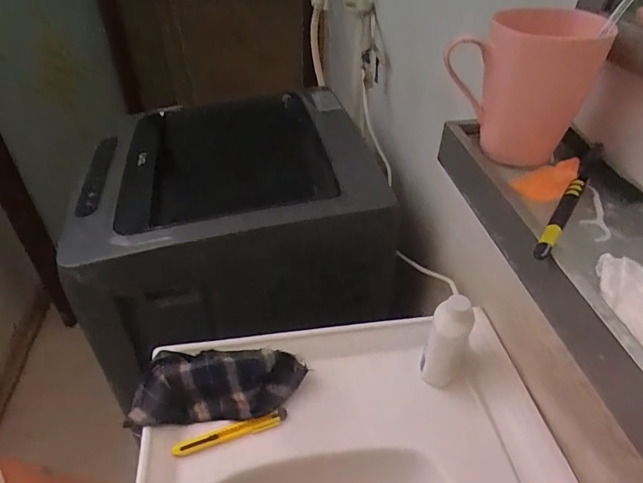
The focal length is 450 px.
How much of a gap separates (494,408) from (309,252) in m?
0.375

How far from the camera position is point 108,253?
27.47 inches

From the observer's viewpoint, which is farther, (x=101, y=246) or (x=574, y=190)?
(x=101, y=246)

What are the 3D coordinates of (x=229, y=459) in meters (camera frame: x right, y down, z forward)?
(-0.107, 0.254, 0.528)

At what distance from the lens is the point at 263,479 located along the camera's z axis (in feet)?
1.723

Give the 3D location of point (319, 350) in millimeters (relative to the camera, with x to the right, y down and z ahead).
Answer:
(-2, 154, 641)

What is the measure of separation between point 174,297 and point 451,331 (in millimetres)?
454

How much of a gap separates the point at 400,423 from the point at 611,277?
1.269 ft

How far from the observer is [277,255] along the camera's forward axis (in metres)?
0.777

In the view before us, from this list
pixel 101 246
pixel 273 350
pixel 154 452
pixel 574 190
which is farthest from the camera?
pixel 101 246

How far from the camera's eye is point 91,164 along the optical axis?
65.3 cm

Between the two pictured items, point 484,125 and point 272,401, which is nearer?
point 484,125

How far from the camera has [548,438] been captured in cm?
61.0

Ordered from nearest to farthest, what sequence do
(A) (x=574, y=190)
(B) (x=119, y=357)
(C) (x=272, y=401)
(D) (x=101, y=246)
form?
(A) (x=574, y=190) < (C) (x=272, y=401) < (D) (x=101, y=246) < (B) (x=119, y=357)

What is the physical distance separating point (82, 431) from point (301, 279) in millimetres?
436

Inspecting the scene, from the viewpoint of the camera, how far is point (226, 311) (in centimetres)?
81.4

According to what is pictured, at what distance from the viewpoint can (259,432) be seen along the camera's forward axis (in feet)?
1.810

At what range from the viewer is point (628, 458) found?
1.377 feet

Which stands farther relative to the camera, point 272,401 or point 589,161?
point 272,401

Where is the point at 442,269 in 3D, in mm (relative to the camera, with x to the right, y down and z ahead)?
(213, 50, 795)

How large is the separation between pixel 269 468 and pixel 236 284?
1.082ft

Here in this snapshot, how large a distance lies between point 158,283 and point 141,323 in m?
0.095

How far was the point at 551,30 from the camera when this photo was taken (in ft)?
1.235
